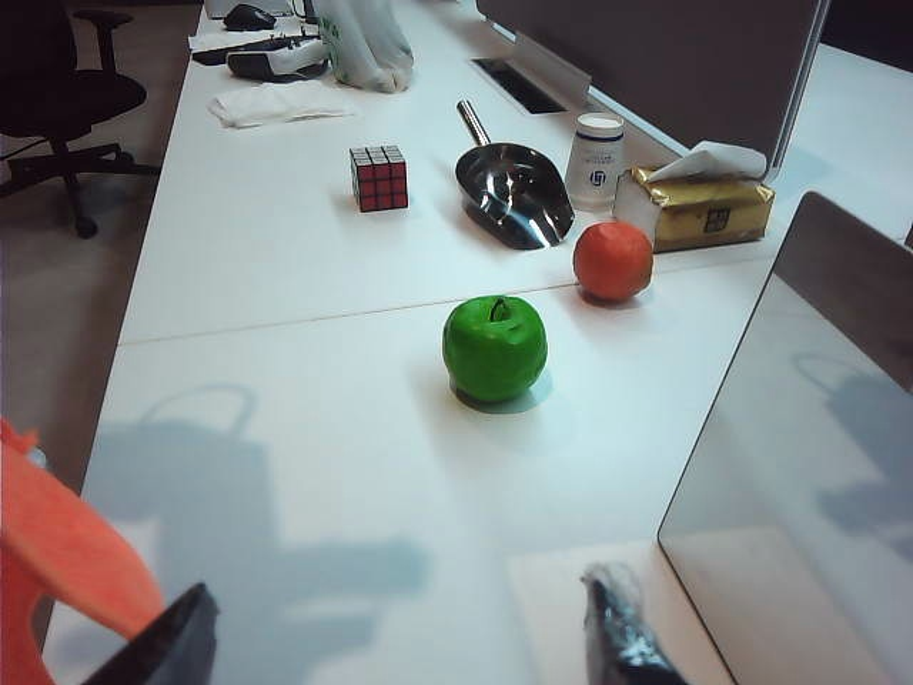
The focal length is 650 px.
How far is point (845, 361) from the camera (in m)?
0.241
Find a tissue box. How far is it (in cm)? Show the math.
Location: (679, 213)
Edge pixels: (688, 247), (696, 180)
Size in pixels = sqrt((696 - 688)**2 + (247 - 180)**2) = 67 px
True size ~ 7.1 cm
Distance from the camera = focal length * true size / size in pixels = 650 * 7.1 / 67 = 68.9 cm
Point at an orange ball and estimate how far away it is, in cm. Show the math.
Location: (614, 253)
Edge pixels: (613, 221), (613, 300)
Size in pixels = 300 - 221 = 79 px
True size ~ 7.1 cm
Distance from the camera = focal length * true size / size in pixels = 650 * 7.1 / 79 = 58.4 cm
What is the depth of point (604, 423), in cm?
48.6
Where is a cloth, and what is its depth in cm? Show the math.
Location: (267, 103)
Edge pixels: (210, 110), (346, 94)
Size in pixels = sqrt((346 - 210)**2 + (110 - 94)**2) = 137 px
True size ~ 22.9 cm
Distance from the camera = focal length * true size / size in pixels = 650 * 22.9 / 137 = 108.6 cm
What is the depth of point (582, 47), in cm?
114.8
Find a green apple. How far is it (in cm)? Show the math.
Location: (495, 350)
Edge pixels: (442, 348), (547, 348)
Size in pixels = 547 - 442 = 105 px
True size ~ 7.7 cm
Distance from the camera = focal length * true size / size in pixels = 650 * 7.7 / 105 = 47.7 cm
